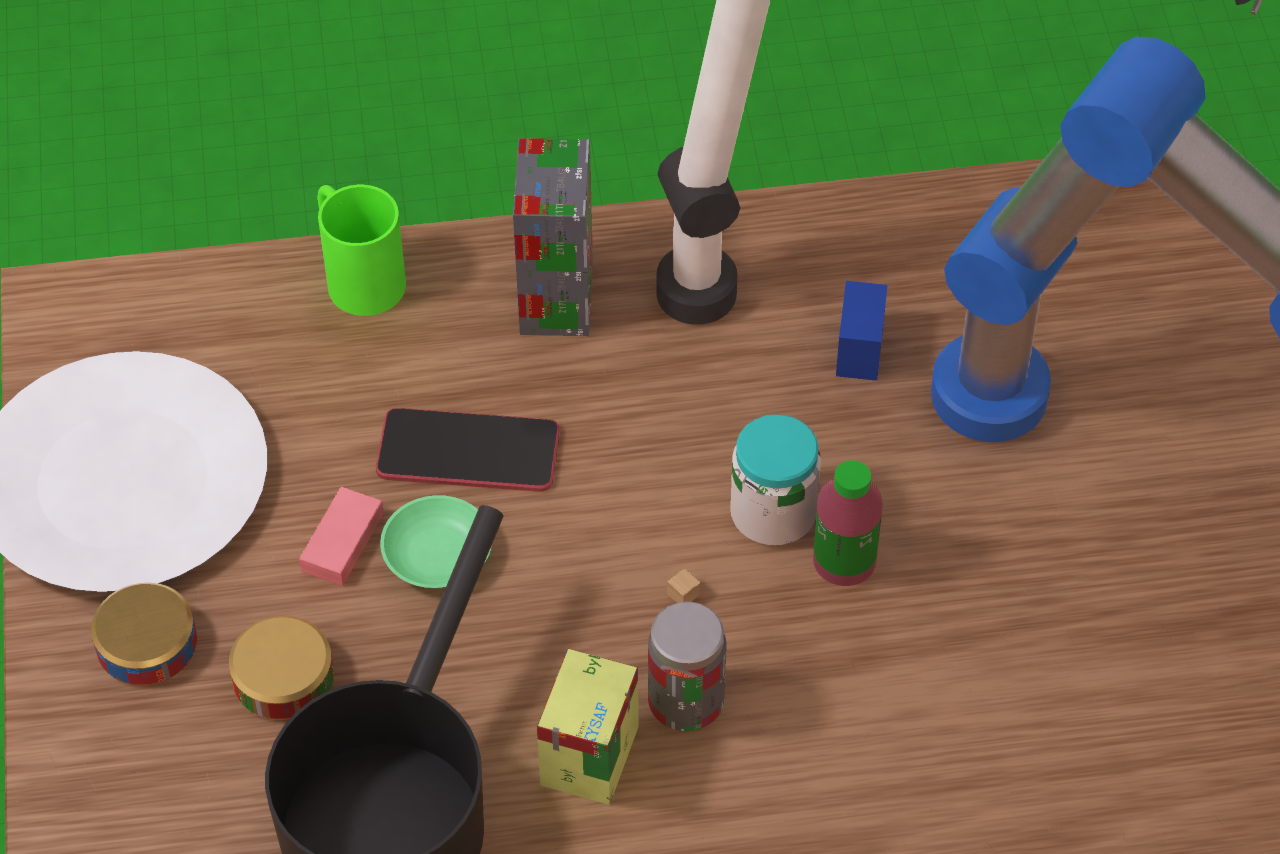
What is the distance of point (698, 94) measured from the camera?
2.463 meters

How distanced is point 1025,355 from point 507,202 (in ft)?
3.830

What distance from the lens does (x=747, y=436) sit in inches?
96.99

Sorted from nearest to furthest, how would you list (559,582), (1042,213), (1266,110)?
(1042,213) < (559,582) < (1266,110)

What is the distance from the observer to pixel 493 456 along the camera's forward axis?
2.565 m

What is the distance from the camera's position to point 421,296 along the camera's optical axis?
2683 mm

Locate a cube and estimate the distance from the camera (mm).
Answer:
[683,587], 2468 mm

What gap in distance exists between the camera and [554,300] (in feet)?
8.574

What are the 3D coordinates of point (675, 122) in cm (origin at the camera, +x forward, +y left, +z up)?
(364.1, -4.4, 38.1)

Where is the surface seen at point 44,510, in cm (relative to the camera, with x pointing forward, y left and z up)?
(253.7, 52.0, -7.3)

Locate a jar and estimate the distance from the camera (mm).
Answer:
(775,480), 2439 mm

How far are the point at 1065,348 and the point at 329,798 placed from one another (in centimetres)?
79.2

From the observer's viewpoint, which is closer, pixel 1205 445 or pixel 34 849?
pixel 34 849

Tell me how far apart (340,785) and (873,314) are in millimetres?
640

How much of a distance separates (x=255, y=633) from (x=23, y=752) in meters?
0.213

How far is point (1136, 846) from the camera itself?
2.344 metres

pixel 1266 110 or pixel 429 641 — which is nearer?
pixel 429 641

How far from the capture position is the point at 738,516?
2.506 metres

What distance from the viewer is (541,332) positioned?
265.1cm
